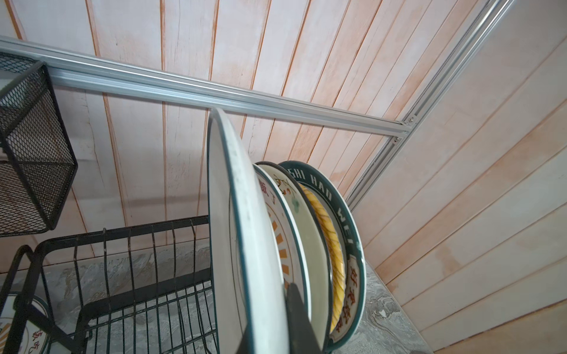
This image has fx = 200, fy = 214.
> Is the spot at pixel 159,37 further back in the scene than the spot at pixel 459,217? Answer yes or no.
no
> Can you measure the spot at pixel 403,34 to the spot at pixel 487,246 (cm)?
~50.2cm
> What's the distance to the spot at pixel 403,34 from the camera position (cm)?
~42.0cm
> Given the spot at pixel 363,95 and the spot at pixel 254,265, return the one closer to the camera.
the spot at pixel 254,265
> distance from camera to the spot at pixel 487,246 (cm)?
~47.7cm
